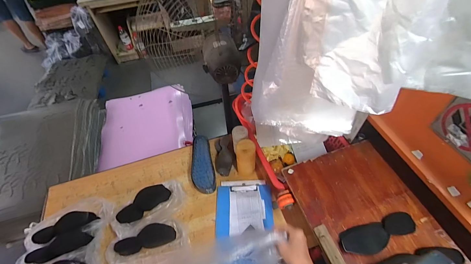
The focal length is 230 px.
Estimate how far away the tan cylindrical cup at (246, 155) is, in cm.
97.0
